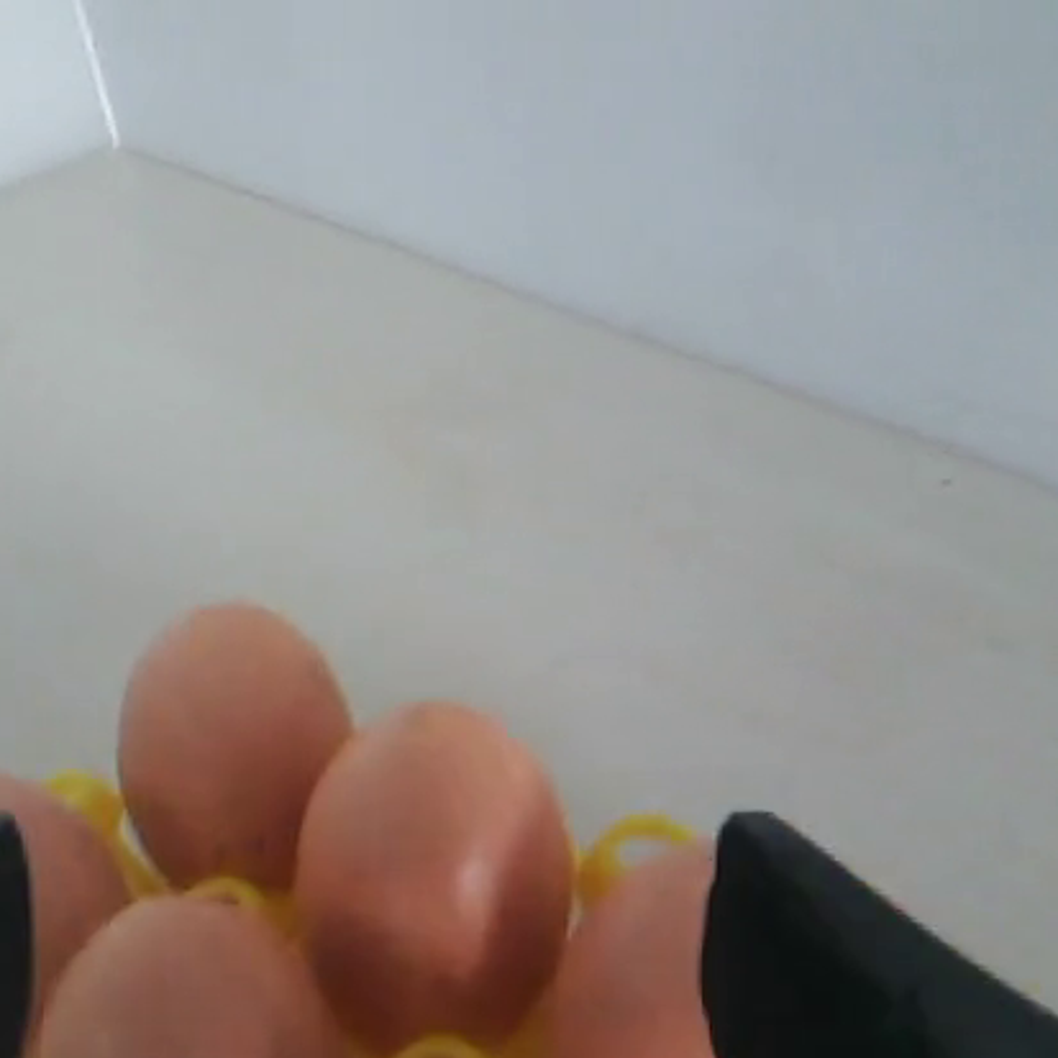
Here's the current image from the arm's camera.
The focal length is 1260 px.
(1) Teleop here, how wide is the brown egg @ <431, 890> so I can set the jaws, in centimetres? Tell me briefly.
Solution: Something like 4.1 cm.
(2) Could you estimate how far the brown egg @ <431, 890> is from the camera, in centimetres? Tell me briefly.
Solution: The brown egg @ <431, 890> sits about 17.5 cm away.
